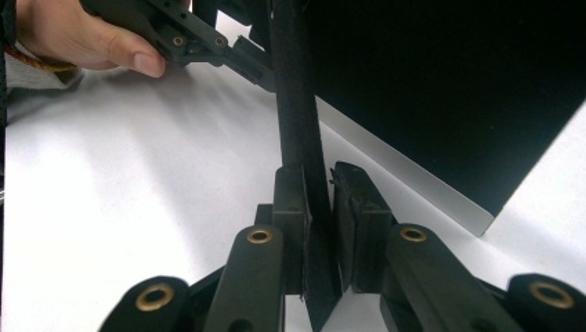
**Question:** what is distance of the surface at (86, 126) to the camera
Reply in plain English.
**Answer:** The estimated depth of the surface at (86, 126) from the camera is 22.5 centimeters.

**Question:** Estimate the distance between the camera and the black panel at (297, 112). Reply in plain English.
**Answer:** The estimated depth of the black panel at (297, 112) from the camera is 10.0 centimeters.

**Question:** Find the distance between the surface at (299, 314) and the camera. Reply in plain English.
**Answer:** Relative to the camera, the surface at (299, 314) sits at a depth of 12.2 centimeters.

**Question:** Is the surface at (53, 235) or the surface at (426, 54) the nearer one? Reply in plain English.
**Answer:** Checking the surface at (53, 235) against the surface at (426, 54), the one with less depth is the surface at (426, 54).

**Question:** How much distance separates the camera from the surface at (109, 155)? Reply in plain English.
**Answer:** The estimated depth of the surface at (109, 155) from the camera is 20.3 centimeters.

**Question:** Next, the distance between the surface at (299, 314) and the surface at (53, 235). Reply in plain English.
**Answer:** The distance separating the surface at (299, 314) and the surface at (53, 235) is roughly 14.6 centimeters.

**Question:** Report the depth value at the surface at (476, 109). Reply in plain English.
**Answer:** The depth of the surface at (476, 109) is 11.2 centimeters.

